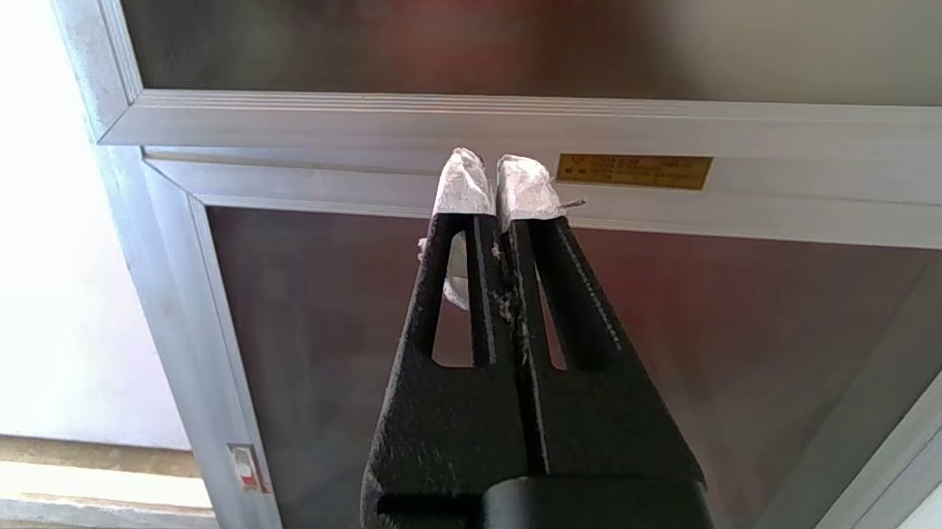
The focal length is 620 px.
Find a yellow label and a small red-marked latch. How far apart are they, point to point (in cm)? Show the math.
Yellow label: at (642, 171), depth ≈ 36.2 cm
Small red-marked latch: at (240, 450), depth ≈ 59.6 cm
Offset across the image ≈ 40.2 cm
Depth offset = 59.6 − 36.2 = 23.4 cm
Straight-line distance = √(offset across the image² + depth offset²) = √(40.2² + 23.4²) = 46.5 cm
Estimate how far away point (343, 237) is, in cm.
41.8
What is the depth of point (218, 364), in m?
0.518
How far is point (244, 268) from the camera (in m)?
0.446
